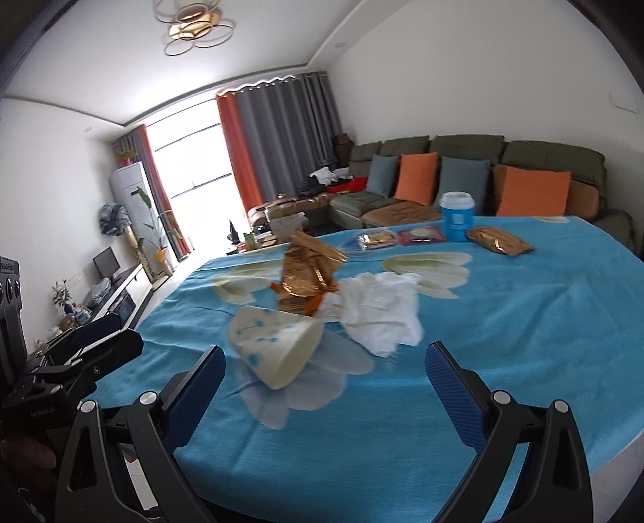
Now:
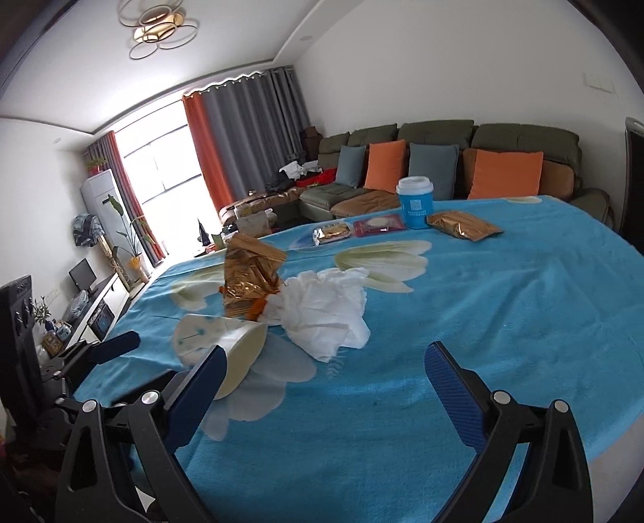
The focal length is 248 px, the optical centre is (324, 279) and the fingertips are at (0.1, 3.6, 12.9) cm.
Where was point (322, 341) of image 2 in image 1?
[383, 337]
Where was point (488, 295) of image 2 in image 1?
[524, 304]
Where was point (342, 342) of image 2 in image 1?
[400, 339]
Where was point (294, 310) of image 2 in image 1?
[354, 308]
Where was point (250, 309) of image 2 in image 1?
[304, 306]
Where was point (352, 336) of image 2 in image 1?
[409, 334]
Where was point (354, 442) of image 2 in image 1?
[414, 428]
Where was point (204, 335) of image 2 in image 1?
[263, 327]
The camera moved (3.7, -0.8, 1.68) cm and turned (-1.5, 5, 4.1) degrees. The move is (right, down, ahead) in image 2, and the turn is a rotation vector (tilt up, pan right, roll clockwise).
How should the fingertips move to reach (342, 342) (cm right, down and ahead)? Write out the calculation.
In image 1: (400, 339)
Lens distortion: too large to triangulate
Depth ≈ 18.9 cm
Right of the camera = (x − centre x) × depth / focal length = (342 − 324) × 18.9 / 248 = 1.4 cm
Down from the camera = (y − centre y) × depth / focal length = (342 − 279) × 18.9 / 248 = 4.8 cm
From the fingertips = (right, down, depth) − fingertips = (1.4, 4.8, 18.9) − (0.1, 3.6, 12.9) = (1.3, 1.2, 6.0) cm
Is that point where the fingertips would close? no
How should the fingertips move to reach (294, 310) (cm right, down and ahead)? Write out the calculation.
In image 1: (354, 308)
Lens distortion: small
Without the rotation = (354, 308) rotated by (1.5, -5, -4.1) degrees = (334, 300)
Disparity in x = 334 − 294 = 40 px
Pixels from centre = 334 − 324 = 10 px
Depth = (focal length × move right − pixels from centre × move ahead) / disparity = (248 × 3.7 − 10 × 1.68) / 40 = (917.6 − 16.8) / 40 = 900.8 / 40 = 22.5 cm
Right of the camera = (x − centre x) × depth / focal length = (294 − 324) × 22.5 / 248 = -2.7 cm
Down from the camera = (y − centre y) × depth / focal length = (310 − 279) × 22.5 / 248 = 2.8 cm
From the fingertips = (right, down, depth) − fingertips = (-2.7, 2.8, 22.5) − (0.1, 3.6, 12.9) = (-2.8, -0.8, 9.6) cm
Is that point where the fingertips would close? no
